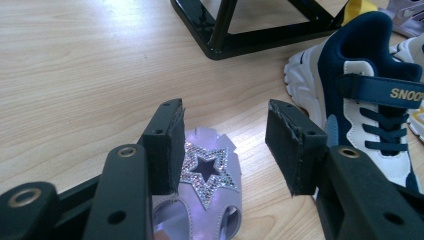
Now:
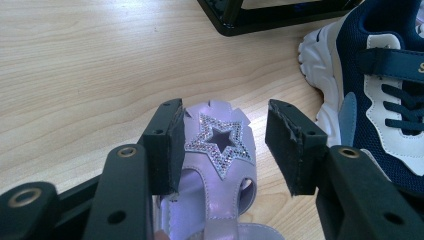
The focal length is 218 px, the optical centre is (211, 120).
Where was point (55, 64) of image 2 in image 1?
[47, 94]
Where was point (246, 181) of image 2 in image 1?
[232, 208]
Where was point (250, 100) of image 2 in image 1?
[237, 123]
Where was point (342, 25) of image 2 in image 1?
[322, 50]
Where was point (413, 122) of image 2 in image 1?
[391, 143]
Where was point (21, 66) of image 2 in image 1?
[14, 98]
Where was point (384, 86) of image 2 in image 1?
[362, 109]
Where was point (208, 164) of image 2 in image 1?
[192, 194]
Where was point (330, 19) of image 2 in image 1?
[315, 39]
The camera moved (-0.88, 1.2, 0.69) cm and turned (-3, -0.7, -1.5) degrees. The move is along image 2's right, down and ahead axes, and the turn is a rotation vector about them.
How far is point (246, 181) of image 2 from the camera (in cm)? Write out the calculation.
Same point in image 1: (232, 208)
Lens distortion: small
Corrected for the turn = (232, 208) rotated by (3, 0.7, 1.5) degrees = (232, 196)
Parallax in y = 196 - 181 = 15 px
Pixels from centre = 196 - 120 = 76 px
Depth = (focal length * move down - pixels from centre * move ahead) / parallax = (218 * 1.2 - 76 * 0.69) / 15 = (261.6 - 52.44) / 15 = 209.16 / 15 = 13.9 cm
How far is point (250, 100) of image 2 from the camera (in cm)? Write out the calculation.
Same point in image 1: (237, 123)
Lens distortion: small
Corrected for the turn = (237, 123) rotated by (3, 0.7, 1.5) degrees = (240, 112)
Parallax in y = 112 - 100 = 12 px
Pixels from centre = 112 - 120 = -8 px
Depth = (focal length * move down - pixels from centre * move ahead) / parallax = (218 * 1.2 - (-8) * 0.69) / 12 = (261.6 - (-5.52)) / 12 = 267.12 / 12 = 22.3 cm
